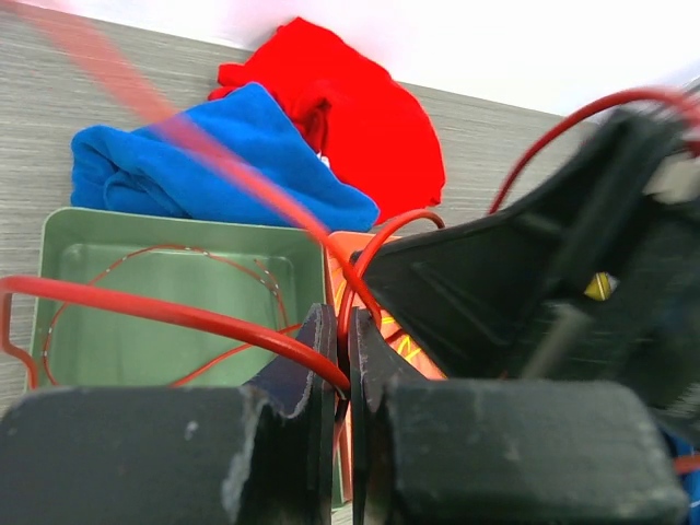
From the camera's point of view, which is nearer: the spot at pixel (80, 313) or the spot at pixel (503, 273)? the spot at pixel (503, 273)
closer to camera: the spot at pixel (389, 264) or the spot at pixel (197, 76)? the spot at pixel (389, 264)
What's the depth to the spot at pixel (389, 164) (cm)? 41.0 cm
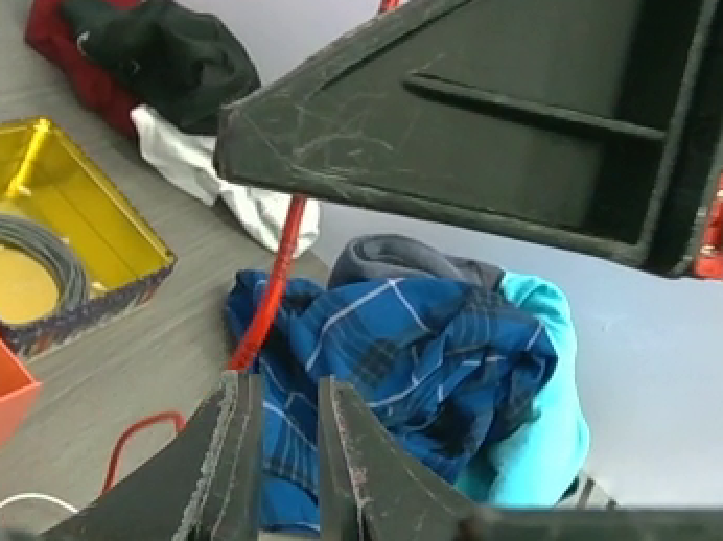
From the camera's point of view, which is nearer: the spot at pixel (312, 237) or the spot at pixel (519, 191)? the spot at pixel (519, 191)
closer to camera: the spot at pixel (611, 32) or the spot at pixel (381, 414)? the spot at pixel (611, 32)
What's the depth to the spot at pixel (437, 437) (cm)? 63.7 cm
